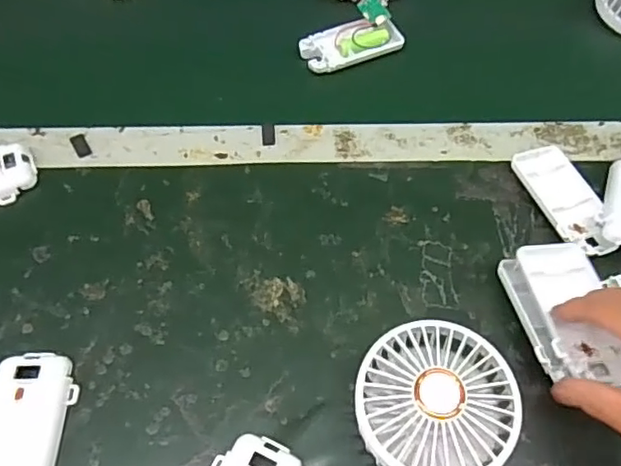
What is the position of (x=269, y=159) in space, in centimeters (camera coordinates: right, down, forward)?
(-3.2, -5.9, 44.4)

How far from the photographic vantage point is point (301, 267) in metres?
0.395

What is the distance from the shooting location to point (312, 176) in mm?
435

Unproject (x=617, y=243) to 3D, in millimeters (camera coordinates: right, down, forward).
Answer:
(213, 7, 382)

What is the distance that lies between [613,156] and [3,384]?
45.9 centimetres

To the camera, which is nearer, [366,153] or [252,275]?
[252,275]

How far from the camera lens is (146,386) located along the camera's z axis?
0.353 metres

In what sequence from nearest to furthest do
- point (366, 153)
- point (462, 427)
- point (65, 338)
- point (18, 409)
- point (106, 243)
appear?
point (462, 427)
point (18, 409)
point (65, 338)
point (106, 243)
point (366, 153)

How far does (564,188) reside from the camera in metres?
0.417

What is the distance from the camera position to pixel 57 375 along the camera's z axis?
34.6 cm

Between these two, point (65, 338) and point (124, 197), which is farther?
point (124, 197)

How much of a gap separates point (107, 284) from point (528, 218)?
30.5cm

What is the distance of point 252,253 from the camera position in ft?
1.320

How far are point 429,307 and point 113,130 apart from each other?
284mm

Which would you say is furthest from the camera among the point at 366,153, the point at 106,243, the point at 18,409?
the point at 366,153

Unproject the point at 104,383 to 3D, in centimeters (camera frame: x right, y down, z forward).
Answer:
(-12.3, 8.9, 35.4)

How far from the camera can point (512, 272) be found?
0.369m

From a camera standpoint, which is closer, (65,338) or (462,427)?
(462,427)

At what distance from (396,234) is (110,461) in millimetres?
229

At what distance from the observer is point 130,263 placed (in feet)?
1.299

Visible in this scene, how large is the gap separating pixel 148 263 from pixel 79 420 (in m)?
0.105

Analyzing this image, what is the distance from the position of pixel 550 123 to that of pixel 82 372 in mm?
398

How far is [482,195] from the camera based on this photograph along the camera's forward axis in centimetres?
42.9
